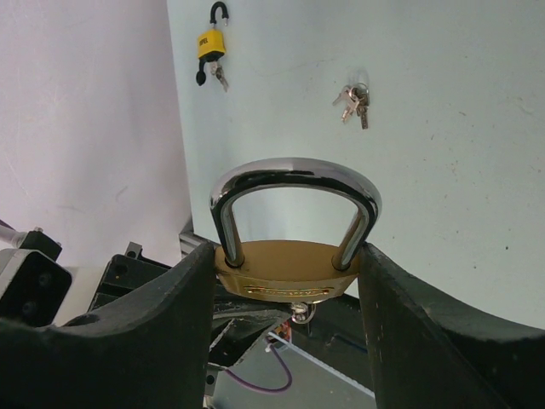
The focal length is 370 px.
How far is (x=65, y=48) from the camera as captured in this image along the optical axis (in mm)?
650

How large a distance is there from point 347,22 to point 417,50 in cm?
9.6

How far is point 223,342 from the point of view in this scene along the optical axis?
0.241 m

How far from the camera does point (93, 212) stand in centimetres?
72.7

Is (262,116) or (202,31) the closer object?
(262,116)

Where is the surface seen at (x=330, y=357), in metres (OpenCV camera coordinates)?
(0.089, 0.233, 0.552)

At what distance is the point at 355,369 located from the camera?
1.699ft

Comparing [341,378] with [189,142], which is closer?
[341,378]

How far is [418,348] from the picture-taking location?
2.89 inches

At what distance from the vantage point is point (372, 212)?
0.118 meters

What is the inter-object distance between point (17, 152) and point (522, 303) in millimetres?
750

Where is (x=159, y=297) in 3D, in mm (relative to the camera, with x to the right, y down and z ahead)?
(-27, 22, 88)

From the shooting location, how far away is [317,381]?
59.3 cm

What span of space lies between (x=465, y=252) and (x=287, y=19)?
0.361 m

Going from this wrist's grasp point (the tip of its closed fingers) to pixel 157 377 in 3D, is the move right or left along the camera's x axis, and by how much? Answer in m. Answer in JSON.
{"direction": "left", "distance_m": 0.030}

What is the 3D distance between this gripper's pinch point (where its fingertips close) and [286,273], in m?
0.011

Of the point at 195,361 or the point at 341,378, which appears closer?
the point at 195,361

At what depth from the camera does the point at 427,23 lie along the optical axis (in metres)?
0.348

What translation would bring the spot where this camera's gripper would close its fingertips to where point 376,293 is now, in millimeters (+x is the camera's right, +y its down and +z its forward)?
(24, 9, -42)

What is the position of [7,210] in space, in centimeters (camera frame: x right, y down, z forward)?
(-44.6, 0.9, 63.4)

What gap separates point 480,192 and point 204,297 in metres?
0.323

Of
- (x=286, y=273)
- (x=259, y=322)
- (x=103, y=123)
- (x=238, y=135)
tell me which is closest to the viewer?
(x=286, y=273)

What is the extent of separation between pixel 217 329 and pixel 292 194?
340mm

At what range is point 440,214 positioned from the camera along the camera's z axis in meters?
0.380

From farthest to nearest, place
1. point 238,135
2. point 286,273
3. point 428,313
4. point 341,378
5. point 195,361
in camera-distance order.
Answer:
1. point 238,135
2. point 341,378
3. point 286,273
4. point 195,361
5. point 428,313

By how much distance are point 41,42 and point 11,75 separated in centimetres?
7.4

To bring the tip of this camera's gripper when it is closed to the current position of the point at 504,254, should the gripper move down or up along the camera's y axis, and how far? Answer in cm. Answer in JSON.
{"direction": "down", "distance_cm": 3.0}
